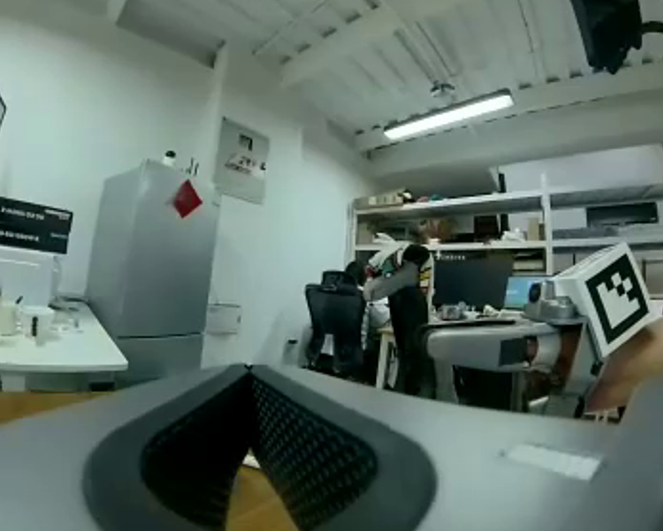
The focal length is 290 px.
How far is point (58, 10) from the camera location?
894 mm

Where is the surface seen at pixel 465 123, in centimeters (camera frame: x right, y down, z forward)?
(165.4, -159.5, 320.0)

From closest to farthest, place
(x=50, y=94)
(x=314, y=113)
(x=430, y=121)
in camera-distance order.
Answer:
1. (x=50, y=94)
2. (x=430, y=121)
3. (x=314, y=113)

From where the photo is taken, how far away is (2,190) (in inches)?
34.64

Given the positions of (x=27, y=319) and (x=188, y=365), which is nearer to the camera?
(x=27, y=319)

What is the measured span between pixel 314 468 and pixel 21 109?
215.8 cm

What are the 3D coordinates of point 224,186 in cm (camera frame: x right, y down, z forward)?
(-74.3, -56.4, 188.6)

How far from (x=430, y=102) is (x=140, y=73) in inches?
112.05

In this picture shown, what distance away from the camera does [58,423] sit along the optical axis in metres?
0.050

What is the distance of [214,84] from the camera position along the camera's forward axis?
6.191 ft

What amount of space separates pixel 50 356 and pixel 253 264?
1.676m

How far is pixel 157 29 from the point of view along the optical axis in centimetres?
153.2

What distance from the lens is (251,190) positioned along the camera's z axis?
6.860ft

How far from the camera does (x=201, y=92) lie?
6.201 feet

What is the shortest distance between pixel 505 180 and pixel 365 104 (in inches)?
173.62

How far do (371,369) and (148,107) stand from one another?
8.775 feet

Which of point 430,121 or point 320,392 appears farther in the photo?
point 430,121

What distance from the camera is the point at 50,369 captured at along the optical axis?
46.6 cm

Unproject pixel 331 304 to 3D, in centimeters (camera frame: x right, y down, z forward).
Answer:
(0.4, 30.6, 230.8)

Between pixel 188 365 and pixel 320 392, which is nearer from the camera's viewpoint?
pixel 320 392

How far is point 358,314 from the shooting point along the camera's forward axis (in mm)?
2191

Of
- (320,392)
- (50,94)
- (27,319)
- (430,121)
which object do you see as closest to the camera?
(320,392)

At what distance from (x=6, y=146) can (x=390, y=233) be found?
3.810m
